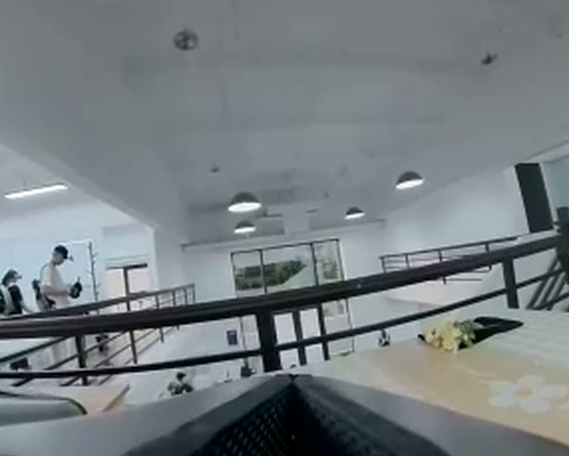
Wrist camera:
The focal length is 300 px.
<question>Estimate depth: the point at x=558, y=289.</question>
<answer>about 10.3 ft</answer>
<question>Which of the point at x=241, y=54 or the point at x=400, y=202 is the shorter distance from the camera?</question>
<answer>the point at x=241, y=54</answer>
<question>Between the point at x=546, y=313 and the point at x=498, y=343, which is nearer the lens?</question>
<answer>the point at x=498, y=343</answer>
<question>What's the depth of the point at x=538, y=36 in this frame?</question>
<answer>about 9.5 ft</answer>
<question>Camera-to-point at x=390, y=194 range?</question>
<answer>about 22.8 ft</answer>
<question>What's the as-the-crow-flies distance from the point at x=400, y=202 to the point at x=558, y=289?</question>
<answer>about 13.6 ft</answer>
